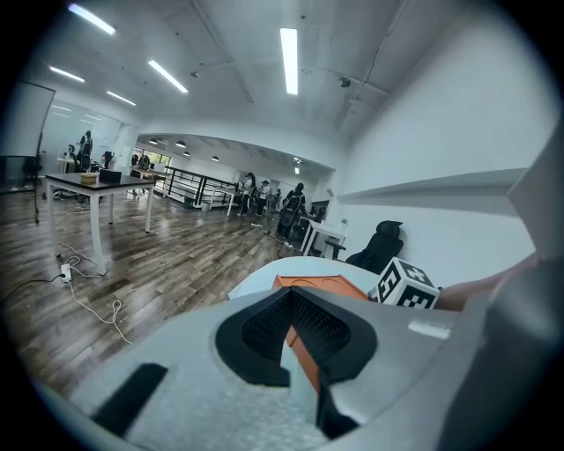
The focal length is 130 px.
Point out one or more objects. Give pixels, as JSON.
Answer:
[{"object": "orange box", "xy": [307, 284]}]

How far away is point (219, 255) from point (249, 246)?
2.278ft

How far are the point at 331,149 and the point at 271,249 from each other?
274.8 centimetres

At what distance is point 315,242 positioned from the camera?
10.827ft

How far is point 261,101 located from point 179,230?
11.374ft

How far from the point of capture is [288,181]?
471.3cm

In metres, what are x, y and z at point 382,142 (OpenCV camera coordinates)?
(1.286, -1.069, 1.353)

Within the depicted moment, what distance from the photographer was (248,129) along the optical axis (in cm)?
299.3

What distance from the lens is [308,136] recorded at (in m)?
2.939

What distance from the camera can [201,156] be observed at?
4418 millimetres

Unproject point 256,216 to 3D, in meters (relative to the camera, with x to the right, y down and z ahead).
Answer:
(-1.068, -0.275, 4.999)

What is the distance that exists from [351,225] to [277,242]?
1615mm

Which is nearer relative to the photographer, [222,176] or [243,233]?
[243,233]

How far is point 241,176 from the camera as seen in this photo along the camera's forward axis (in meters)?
4.624

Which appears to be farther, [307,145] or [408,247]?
[307,145]

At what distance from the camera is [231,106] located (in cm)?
285.5

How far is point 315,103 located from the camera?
7.258ft

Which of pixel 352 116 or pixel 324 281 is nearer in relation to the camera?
pixel 324 281
